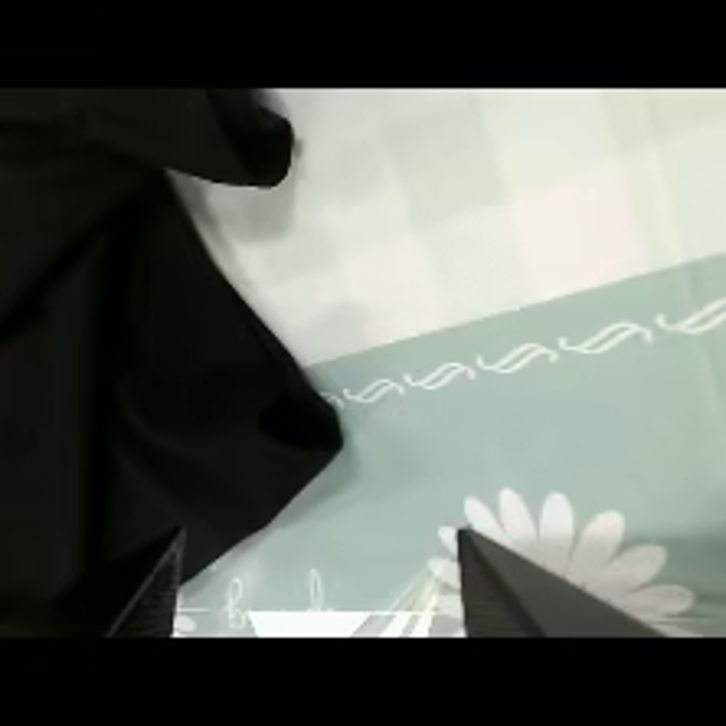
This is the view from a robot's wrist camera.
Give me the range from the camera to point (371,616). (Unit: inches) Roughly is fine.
About 15in.
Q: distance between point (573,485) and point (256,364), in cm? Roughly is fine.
I'd say 16cm.
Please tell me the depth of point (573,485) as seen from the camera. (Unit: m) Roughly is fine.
Somewhere near 0.31m.
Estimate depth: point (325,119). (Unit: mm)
It's about 307mm away.
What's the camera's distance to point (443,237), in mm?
Depth: 298mm.
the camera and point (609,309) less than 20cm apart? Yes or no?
no
